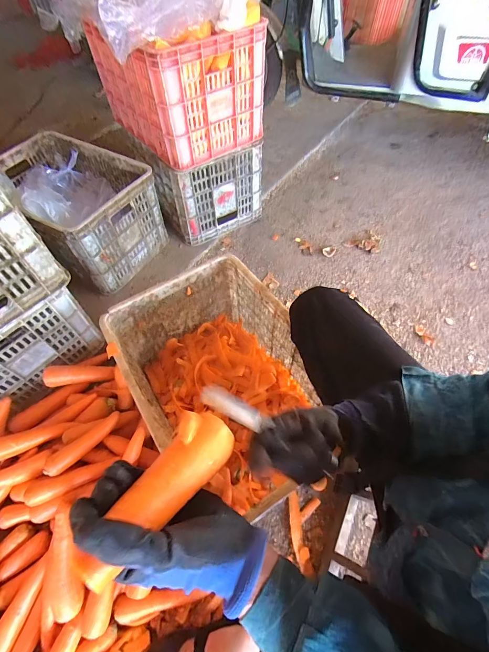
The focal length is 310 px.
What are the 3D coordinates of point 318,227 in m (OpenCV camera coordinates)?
(0.301, -0.399, 1.241)

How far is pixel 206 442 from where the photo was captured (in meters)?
0.298

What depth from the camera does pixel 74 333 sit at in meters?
0.846

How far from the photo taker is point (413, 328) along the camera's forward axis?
95.3 cm

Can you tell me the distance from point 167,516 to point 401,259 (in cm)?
113.5

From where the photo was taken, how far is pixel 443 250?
44.81 inches

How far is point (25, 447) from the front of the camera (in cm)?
71.0

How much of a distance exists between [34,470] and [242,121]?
43.49 inches

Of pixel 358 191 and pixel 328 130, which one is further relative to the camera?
pixel 328 130

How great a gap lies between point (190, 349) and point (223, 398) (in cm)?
50.8

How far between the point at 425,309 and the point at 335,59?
125.4 cm

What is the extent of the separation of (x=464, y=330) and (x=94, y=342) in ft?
3.701

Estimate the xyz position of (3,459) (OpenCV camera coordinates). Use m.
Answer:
(-0.544, 0.301, 0.693)

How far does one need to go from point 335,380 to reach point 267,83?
1.696 metres

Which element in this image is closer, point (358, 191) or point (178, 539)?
point (178, 539)

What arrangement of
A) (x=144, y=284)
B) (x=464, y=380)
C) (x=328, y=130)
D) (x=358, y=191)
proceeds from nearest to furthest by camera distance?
1. (x=464, y=380)
2. (x=144, y=284)
3. (x=358, y=191)
4. (x=328, y=130)

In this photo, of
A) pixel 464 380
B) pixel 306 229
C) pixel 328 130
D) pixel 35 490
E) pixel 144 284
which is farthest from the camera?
pixel 328 130

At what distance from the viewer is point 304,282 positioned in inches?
43.08

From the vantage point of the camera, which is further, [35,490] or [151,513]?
[35,490]

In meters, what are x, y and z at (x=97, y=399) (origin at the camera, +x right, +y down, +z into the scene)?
(-0.385, 0.192, 0.804)

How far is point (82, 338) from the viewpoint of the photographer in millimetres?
880

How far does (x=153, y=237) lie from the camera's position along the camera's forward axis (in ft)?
3.720

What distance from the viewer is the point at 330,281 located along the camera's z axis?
1090mm
